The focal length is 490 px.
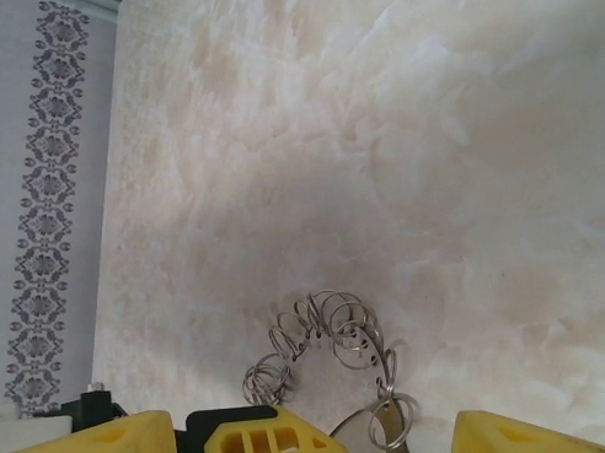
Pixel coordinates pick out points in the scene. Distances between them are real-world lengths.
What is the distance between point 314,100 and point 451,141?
0.363 ft

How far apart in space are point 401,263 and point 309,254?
72mm

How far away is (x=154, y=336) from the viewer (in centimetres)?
48.1

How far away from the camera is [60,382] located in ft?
2.334

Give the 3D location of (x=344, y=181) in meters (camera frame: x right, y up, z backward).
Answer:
(0.022, 0.024, -0.255)

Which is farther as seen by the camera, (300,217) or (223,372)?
(223,372)

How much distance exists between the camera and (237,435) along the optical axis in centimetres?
19.6

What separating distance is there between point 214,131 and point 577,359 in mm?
325

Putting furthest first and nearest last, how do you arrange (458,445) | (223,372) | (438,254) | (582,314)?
(223,372) > (438,254) > (582,314) > (458,445)

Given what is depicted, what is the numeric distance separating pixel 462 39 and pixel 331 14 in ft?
0.341

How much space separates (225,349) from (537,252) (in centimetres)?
24.5

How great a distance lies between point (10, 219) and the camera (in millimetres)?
698

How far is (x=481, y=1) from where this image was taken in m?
0.194

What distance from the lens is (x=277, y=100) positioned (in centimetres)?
32.3

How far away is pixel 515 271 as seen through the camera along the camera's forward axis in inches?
6.64

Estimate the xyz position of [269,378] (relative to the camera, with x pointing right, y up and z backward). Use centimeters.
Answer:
(-2.0, -9.5, -29.6)

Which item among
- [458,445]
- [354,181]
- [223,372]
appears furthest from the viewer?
[223,372]

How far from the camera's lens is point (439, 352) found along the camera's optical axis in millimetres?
192

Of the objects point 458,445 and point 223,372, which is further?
point 223,372

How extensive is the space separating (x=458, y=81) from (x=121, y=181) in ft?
1.785

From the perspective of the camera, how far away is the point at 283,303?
291 millimetres

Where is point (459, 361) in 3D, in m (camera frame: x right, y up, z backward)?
(0.061, -0.052, -0.184)

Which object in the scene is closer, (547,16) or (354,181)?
(547,16)
